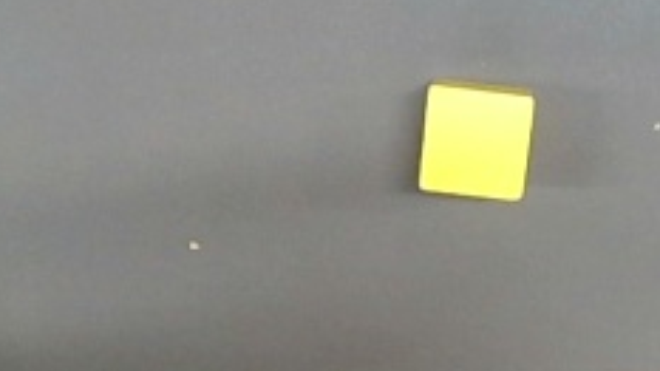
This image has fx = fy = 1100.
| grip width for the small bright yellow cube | 4.7 cm |
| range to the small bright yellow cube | 50.8 cm |
